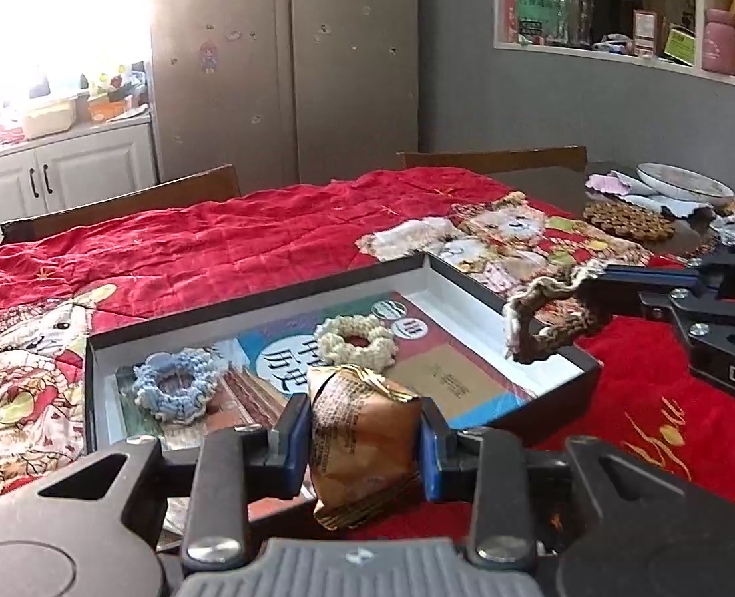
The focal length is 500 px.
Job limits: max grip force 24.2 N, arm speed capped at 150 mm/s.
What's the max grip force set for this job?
The max grip force is 24.2 N.
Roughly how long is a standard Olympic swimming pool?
50 metres
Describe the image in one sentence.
A robot gripper holds a small wrapped packet in front of a shallow black-rimmed box with scrunchies and a book in it, on a table with a red patterned cloth, while another gripper at the right holds a brown and white scrunchie.
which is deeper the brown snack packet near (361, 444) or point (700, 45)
Point (700, 45)
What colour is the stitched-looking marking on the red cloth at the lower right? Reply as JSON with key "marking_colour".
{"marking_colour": "gold"}
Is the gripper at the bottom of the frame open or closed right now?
It's closed on a small wrapped packet.
